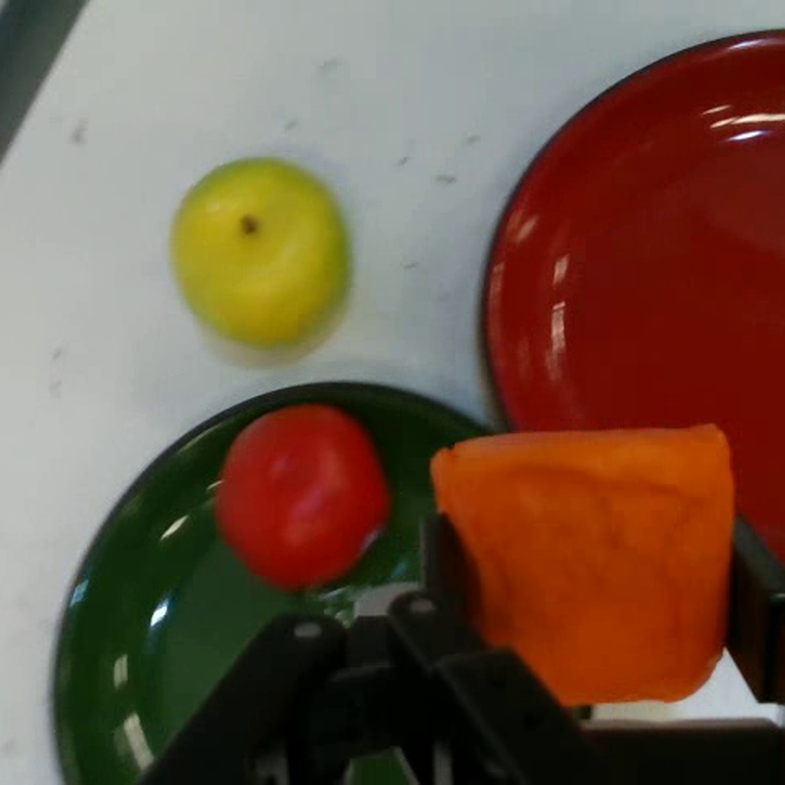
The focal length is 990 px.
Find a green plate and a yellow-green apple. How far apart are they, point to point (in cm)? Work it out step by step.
Green plate: pixel (143, 656), depth: about 42.9 cm
Yellow-green apple: pixel (259, 249), depth: about 41.9 cm
Difference in the image plane: about 18.2 cm
Depth difference = 42.9 - 41.9 = 1.0 cm
Straight-line distance = sqrt(difference in the image plane^2 + depth difference^2) = sqrt(18.2^2 + 1.0^2) = 18.2 cm
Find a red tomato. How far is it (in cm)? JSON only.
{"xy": [303, 494], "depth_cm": 38.3}
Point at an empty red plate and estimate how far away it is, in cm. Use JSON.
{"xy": [730, 280], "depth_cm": 43.3}
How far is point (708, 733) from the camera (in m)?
0.11
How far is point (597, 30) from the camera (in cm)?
49.8
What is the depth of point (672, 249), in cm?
44.4
